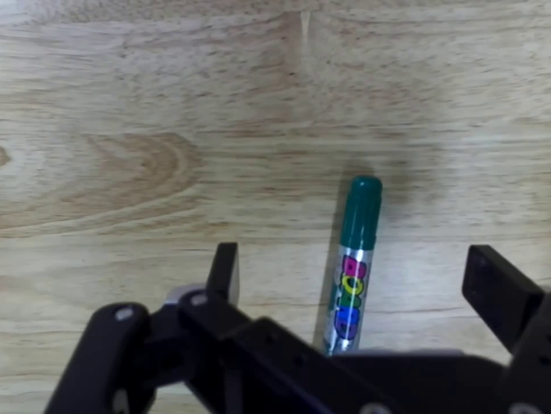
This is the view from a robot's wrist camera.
the spot at pixel (89, 56)–the spot at pixel (288, 294) distance (cm): 15.2
true distance the spot at pixel (145, 249) to the spot at pixel (153, 62) (cm): 9.3
the spot at pixel (288, 294) depth estimate (cm): 22.3
depth at the spot at pixel (145, 249) (cm): 21.9
